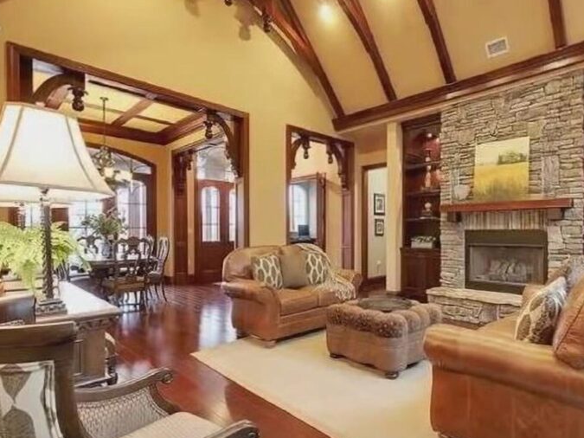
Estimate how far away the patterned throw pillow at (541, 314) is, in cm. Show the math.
Opposite edges: (561, 276), (538, 344)
Real size ≈ 36.2 cm
Apparent size = √((561 - 538)² + (344 - 276)²) = 72 px
Focal length ≈ 390 px
Depth = focal length · real size / apparent size = 390 · 36.2 / 72 = 196.1 cm
